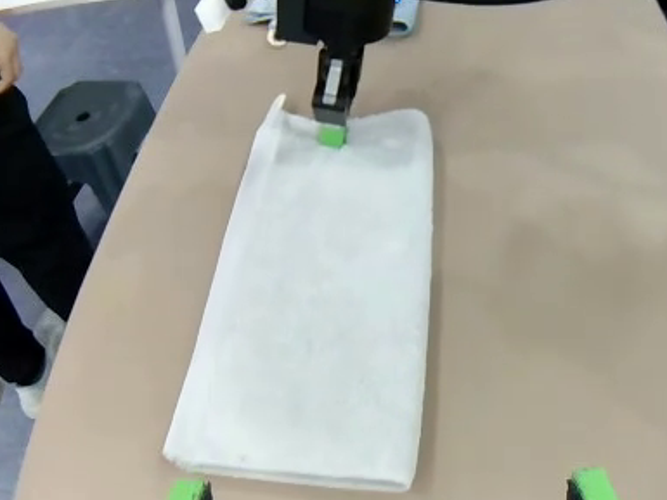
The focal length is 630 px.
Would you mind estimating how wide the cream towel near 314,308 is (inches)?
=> 6.7 in
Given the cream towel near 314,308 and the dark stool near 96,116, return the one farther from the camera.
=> the dark stool
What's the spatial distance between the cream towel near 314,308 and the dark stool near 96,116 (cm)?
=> 112.9 cm
